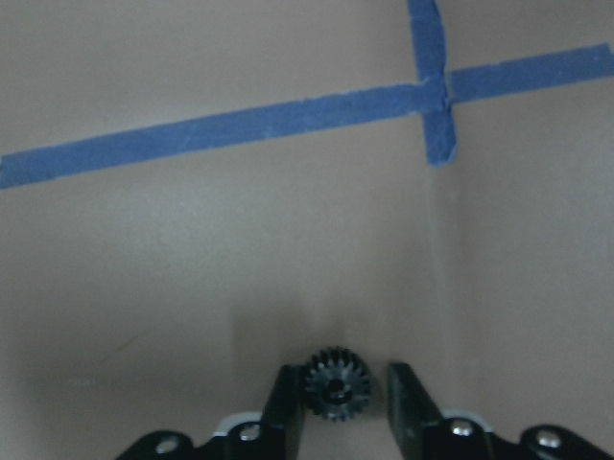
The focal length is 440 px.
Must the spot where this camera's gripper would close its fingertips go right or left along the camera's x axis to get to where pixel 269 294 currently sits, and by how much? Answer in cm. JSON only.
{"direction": "left", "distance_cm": 2.6}

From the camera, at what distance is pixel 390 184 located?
0.142 m

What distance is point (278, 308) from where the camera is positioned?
0.148m

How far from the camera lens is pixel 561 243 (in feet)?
0.479

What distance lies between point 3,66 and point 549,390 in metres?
0.207

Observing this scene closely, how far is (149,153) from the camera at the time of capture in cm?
13.9

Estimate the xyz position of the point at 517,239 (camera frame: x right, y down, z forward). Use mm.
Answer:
(68, 2, 146)

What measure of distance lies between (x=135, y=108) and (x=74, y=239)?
0.047 m

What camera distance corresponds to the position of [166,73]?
0.135 m

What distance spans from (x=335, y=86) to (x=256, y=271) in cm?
6.4

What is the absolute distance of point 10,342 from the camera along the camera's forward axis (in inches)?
5.88

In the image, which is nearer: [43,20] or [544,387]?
[43,20]

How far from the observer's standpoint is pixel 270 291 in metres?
0.147

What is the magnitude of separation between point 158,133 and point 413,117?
7.9 cm

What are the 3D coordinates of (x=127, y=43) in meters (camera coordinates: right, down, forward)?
(-0.055, -0.057, 0.134)

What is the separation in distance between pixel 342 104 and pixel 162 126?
56mm

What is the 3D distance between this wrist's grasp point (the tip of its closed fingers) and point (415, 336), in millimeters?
34

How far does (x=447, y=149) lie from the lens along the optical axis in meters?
0.140

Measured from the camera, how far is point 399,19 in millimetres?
134

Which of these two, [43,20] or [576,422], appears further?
[576,422]

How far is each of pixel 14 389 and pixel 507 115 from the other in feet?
0.615

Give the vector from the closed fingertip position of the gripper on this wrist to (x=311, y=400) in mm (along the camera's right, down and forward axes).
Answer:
(-12, -2, -15)

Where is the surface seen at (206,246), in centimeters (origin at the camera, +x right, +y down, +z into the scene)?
(-3.3, 0.5, 14.5)

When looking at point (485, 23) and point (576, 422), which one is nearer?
point (485, 23)
